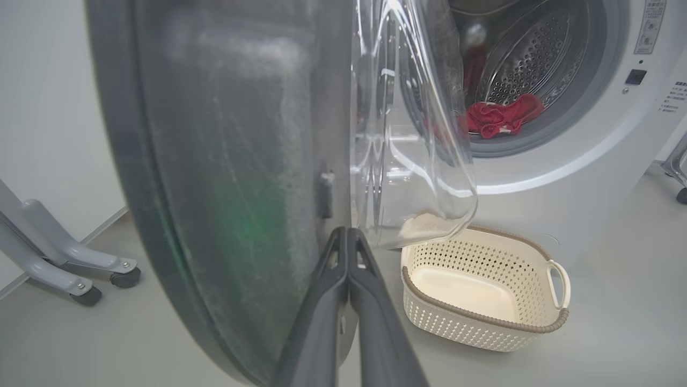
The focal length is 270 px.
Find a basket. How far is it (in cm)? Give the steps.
Pixel: (480, 301)
Edges: (472, 345), (495, 230)
Apparent span = √((495 - 472)² + (345 - 230)²) = 117 px
Physical span ≈ 23.1 cm
Distance = focal length × physical span / apparent span = 270 × 23.1 / 117 = 53.3 cm
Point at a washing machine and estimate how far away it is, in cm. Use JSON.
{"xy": [590, 54], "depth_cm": 38.0}
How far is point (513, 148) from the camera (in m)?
0.47
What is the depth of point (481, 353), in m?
0.48
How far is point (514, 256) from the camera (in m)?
0.55
